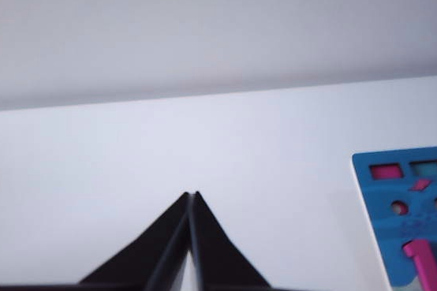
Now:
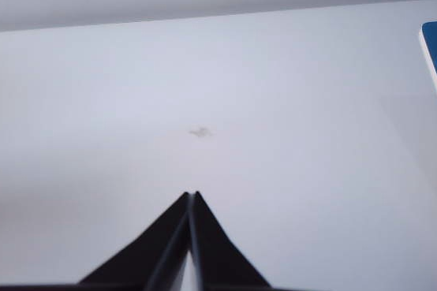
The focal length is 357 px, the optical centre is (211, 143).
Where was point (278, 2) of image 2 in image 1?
[238, 90]
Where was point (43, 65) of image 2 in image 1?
[27, 157]
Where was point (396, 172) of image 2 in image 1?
[336, 265]
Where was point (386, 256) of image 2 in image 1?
out of view
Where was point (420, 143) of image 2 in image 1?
[354, 236]
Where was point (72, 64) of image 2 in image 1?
[55, 154]
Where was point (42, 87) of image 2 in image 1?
[28, 183]
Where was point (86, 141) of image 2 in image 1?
[74, 244]
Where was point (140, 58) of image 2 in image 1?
[118, 147]
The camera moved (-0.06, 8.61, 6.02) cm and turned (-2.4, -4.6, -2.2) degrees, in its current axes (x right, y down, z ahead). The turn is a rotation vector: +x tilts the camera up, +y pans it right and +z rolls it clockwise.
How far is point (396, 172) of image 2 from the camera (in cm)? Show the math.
Same point in image 1: (336, 265)
Lens distortion: small
Without the rotation = (336, 265) rotated by (2.4, 4.6, 2.2) degrees = (363, 257)
Shift in y = 257 − 172 = 85 px
Pixels from centre = 257 − 143 = 114 px
Depth = (focal length × move down − pixels from centre × move ahead) ÷ shift = (357 × 8.61 − 114 × 6.02) ÷ 85 = (3073.77 − 686.28) ÷ 85 = 2387.49 ÷ 85 = 28.1 cm
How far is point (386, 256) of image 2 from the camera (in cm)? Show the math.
Same point in image 1: out of view, so can't triangulate
Depth by eye ≈ 23.6 cm
